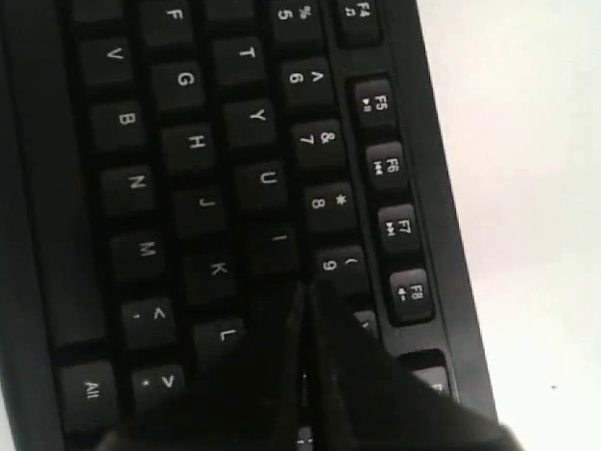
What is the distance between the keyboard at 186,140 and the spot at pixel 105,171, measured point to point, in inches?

1.0 in

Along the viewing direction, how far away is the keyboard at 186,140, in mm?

139 mm

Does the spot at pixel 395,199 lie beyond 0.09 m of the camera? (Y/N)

Y

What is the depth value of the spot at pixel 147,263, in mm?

138 mm

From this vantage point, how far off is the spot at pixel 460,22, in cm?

16.0 cm

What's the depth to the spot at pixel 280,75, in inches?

5.6 in

